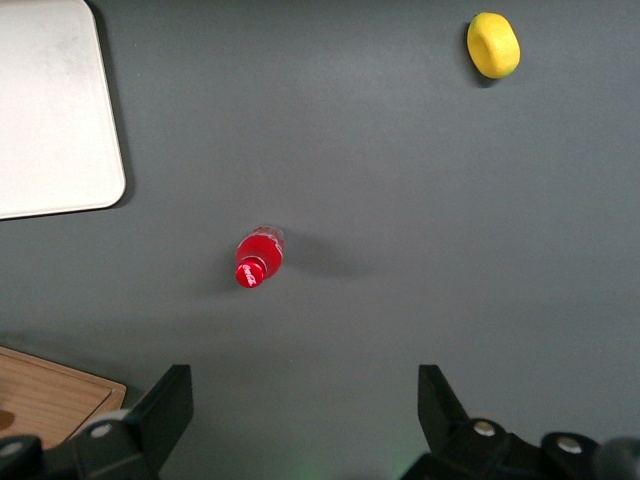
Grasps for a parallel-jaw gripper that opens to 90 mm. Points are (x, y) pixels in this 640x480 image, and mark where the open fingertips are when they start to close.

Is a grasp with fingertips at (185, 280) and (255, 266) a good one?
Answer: No

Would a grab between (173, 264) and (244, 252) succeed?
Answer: No

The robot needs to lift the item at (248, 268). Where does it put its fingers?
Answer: [[233, 236], [276, 294]]

